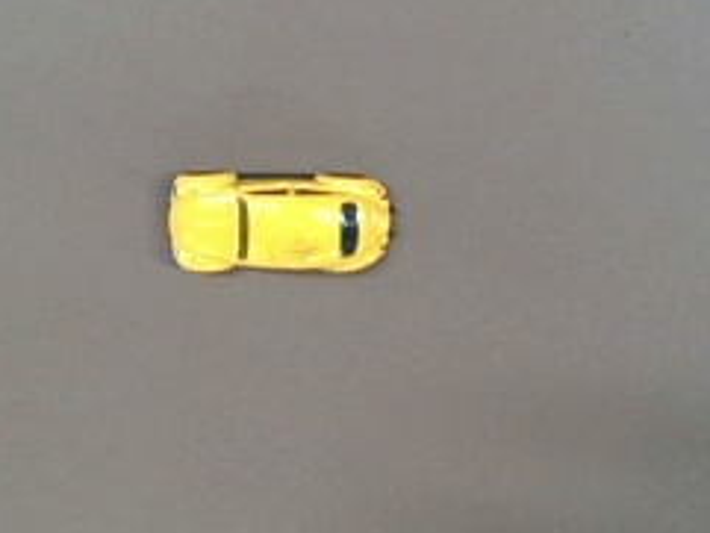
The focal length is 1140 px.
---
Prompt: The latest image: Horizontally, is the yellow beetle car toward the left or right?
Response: left

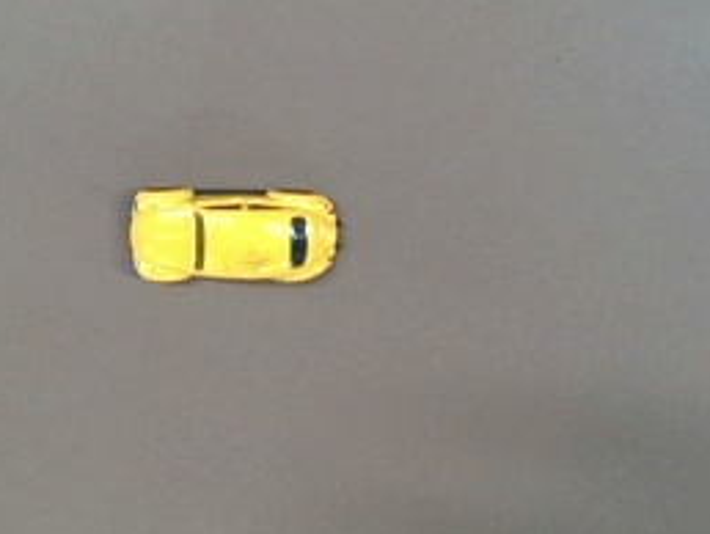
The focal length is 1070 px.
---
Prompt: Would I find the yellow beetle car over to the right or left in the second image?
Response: left

